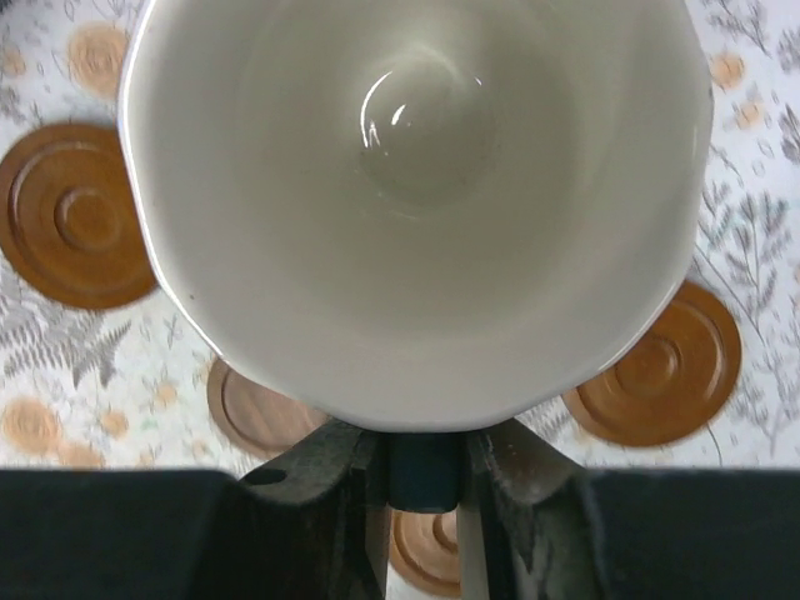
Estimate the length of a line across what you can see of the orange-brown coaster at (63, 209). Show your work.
Real span ≈ 10.4 cm
Opposite edges: (41, 129), (88, 308)
Span in pixels = √((88 - 41)² + (308 - 129)²) = 185 px
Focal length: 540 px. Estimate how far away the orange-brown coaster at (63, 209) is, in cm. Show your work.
Depth = focal length · real span / span in pixels = 540 · 10.4 / 185 = 30.4 cm
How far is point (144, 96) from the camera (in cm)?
7.3
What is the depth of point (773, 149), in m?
0.302
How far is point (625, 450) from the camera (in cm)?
34.6
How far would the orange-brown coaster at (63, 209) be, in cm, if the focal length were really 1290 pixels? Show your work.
Depth = focal length · real span / span in pixels = 1290 · 10.4 / 185 = 72.5 cm
